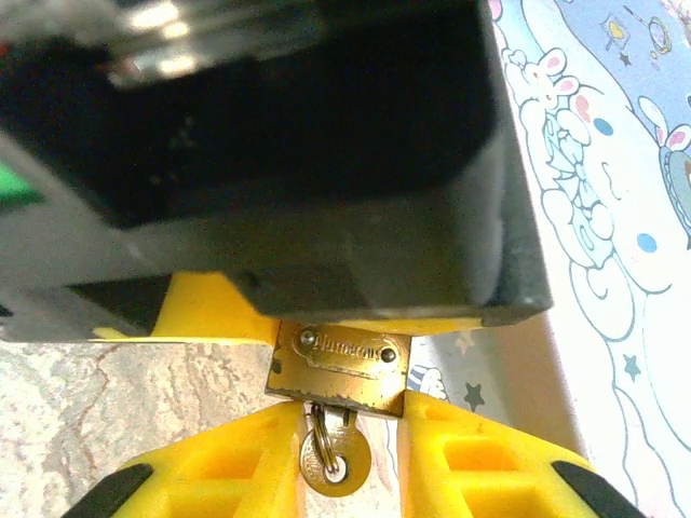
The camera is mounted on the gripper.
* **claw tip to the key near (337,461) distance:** 0.4 inches.
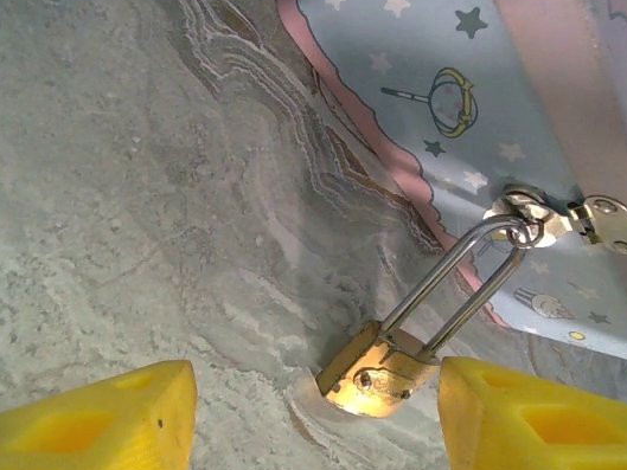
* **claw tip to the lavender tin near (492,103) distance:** 2.8 inches.
